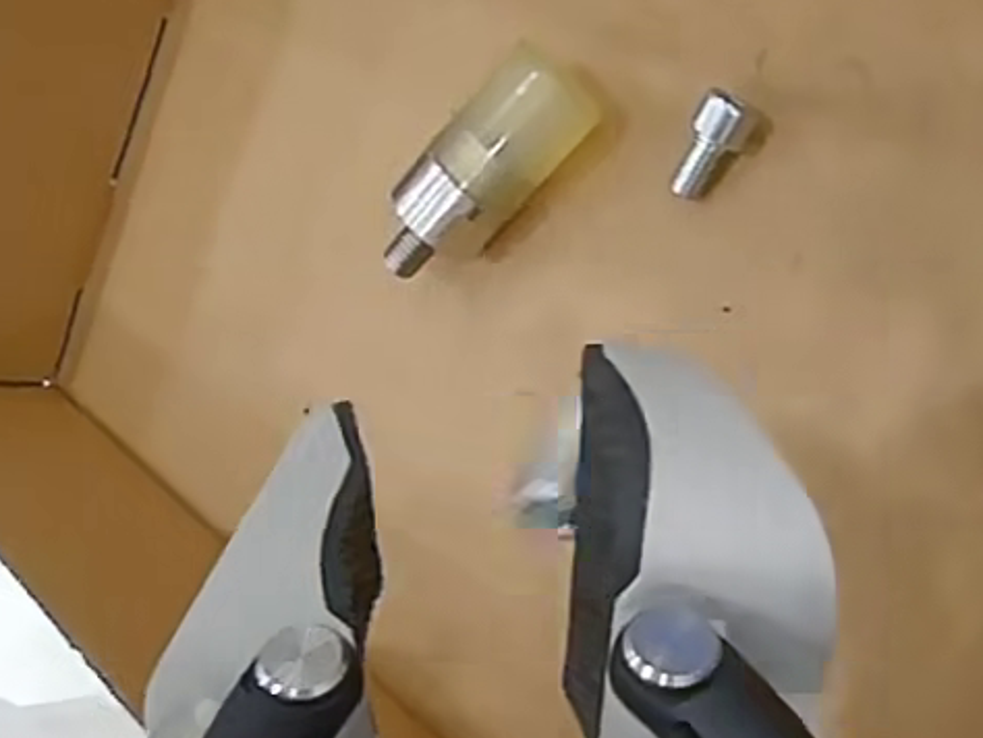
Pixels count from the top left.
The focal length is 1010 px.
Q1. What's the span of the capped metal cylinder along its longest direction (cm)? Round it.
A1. I'd put the capped metal cylinder at 6cm.

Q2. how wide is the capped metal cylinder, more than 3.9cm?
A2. No.

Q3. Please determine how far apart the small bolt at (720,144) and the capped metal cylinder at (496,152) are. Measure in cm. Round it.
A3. approx 5cm

